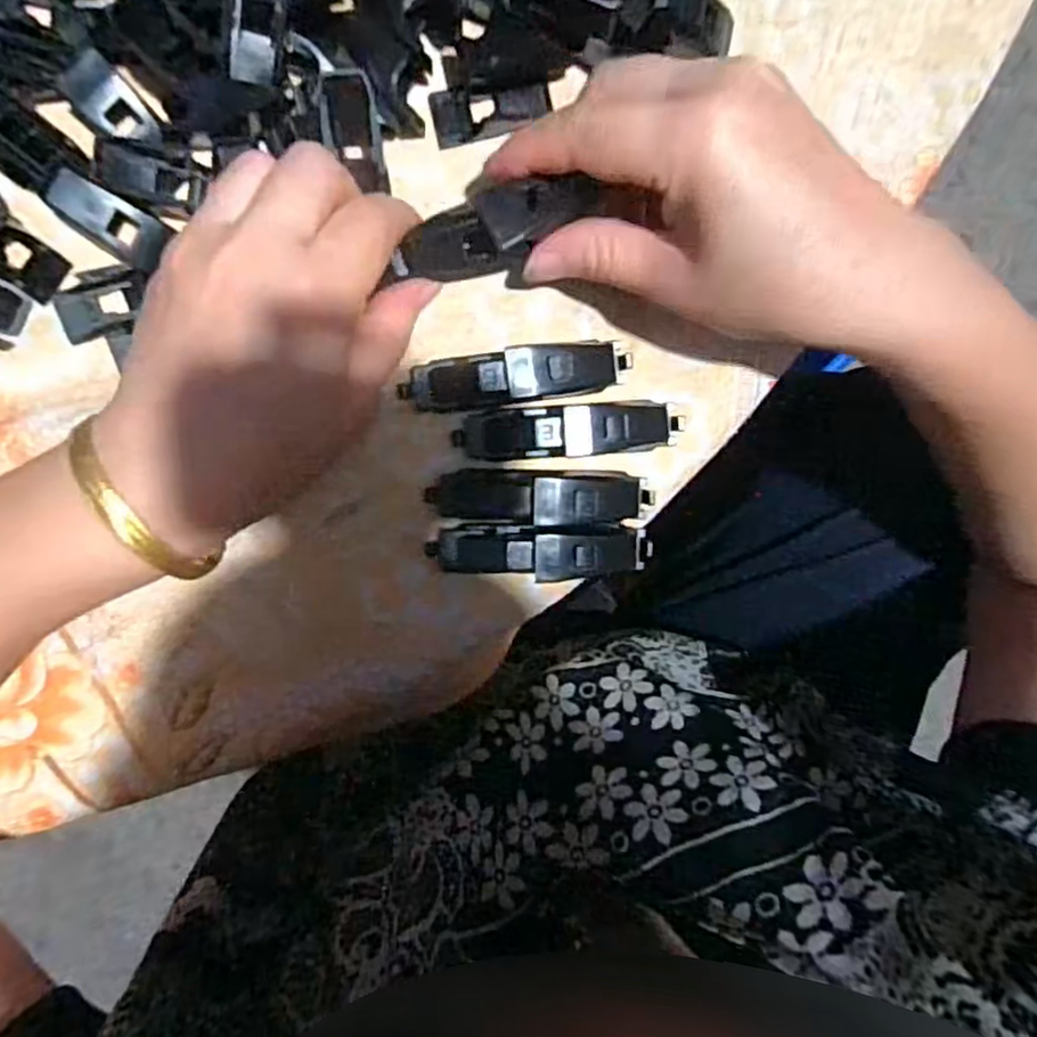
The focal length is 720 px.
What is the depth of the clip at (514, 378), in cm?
25.8
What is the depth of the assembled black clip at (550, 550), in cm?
26.7
